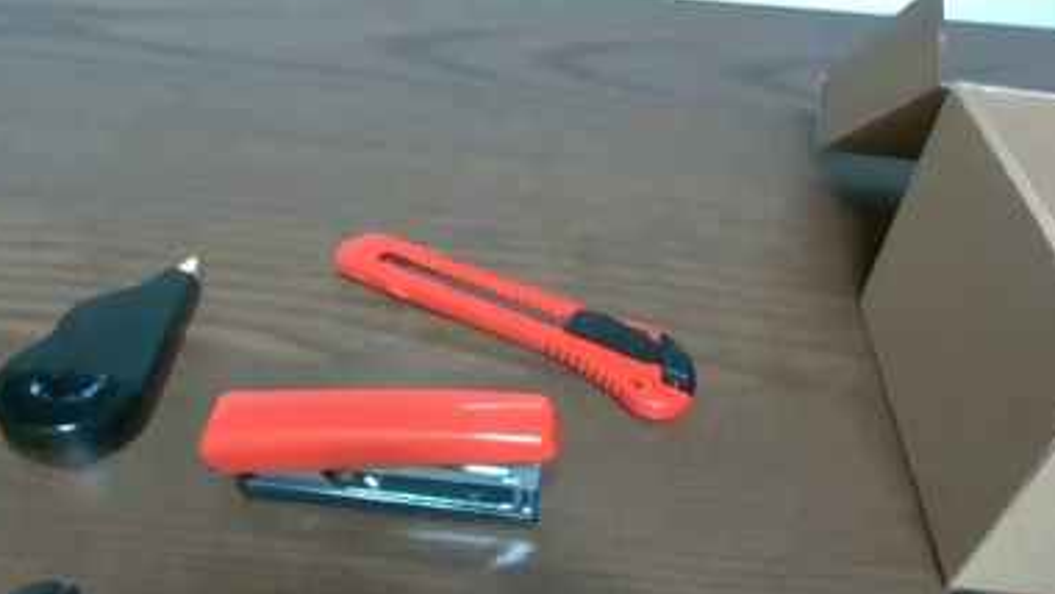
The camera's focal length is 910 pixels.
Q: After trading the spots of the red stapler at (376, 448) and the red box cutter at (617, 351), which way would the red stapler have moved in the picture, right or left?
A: Right
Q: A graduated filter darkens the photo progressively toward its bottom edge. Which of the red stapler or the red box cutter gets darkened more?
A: The red stapler
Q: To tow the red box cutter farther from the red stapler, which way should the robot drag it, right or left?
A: Right
